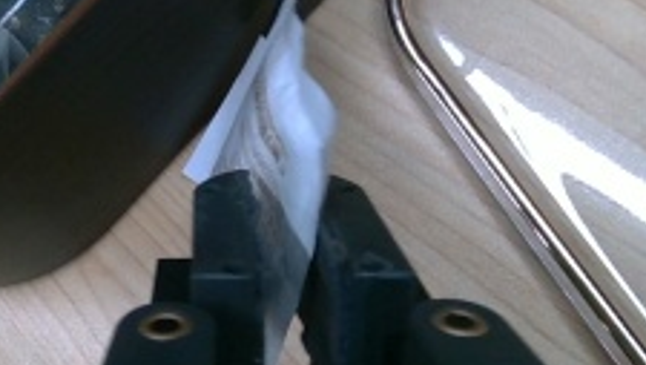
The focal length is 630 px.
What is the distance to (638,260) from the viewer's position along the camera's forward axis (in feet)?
0.455

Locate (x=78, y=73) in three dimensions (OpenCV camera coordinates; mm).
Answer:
(-41, -19, 100)

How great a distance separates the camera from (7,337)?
14.3 centimetres

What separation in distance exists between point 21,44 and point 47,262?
5.4cm

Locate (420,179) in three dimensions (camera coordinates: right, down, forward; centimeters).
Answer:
(2.1, -0.1, 14.6)

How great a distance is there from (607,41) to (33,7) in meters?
0.125

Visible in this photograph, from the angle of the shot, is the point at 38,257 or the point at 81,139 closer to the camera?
the point at 81,139

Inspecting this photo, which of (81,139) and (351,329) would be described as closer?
(351,329)

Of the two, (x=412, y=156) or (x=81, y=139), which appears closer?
(x=81, y=139)

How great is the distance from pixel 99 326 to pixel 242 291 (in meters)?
0.084

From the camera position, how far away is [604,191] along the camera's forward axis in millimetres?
143

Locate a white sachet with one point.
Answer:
(274, 127)

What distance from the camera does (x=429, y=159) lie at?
14.7 centimetres

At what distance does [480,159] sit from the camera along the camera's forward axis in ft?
0.481

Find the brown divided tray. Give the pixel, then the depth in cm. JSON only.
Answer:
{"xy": [87, 104], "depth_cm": 10.7}

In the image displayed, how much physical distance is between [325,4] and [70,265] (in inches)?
3.61

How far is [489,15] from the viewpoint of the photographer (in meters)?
0.156

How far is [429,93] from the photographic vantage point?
0.497ft

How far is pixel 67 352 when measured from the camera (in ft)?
0.462
